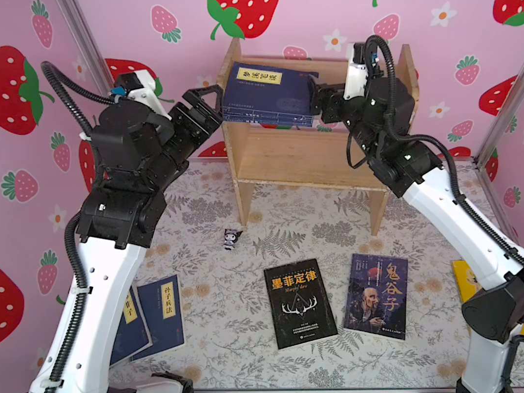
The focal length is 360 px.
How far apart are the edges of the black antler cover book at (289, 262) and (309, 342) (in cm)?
20.6
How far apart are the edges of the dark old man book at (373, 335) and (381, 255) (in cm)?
20.8
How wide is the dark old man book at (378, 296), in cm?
15.2
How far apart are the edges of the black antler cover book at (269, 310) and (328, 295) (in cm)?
15.2
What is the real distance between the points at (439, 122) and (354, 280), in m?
0.61
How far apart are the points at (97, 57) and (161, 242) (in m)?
0.54
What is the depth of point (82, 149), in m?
0.94
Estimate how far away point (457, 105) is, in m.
1.12
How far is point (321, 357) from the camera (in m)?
0.83
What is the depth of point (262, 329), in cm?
87.3
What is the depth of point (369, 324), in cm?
86.3
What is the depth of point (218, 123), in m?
0.53
